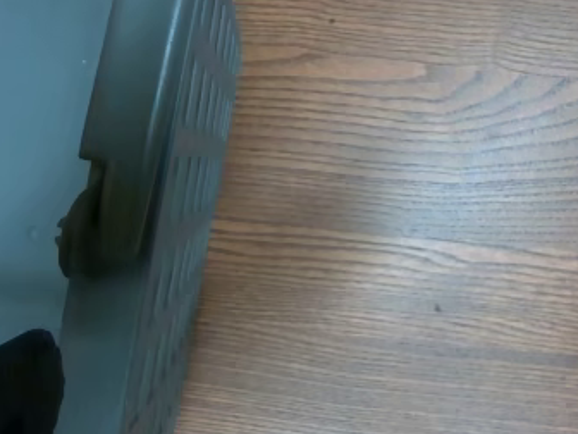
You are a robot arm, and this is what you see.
Query: Does the grey basket at <14, 11> lie left or right of the jaws? Reply in plain English.
Result: For alignment with the grey basket at <14, 11>, the direction of travel is left.
Query: Estimate depth: the grey basket at <14, 11>. Report lengths in cm. Reply in plain English.
Result: In camera coordinates, the grey basket at <14, 11> has a depth of 38.8 cm.
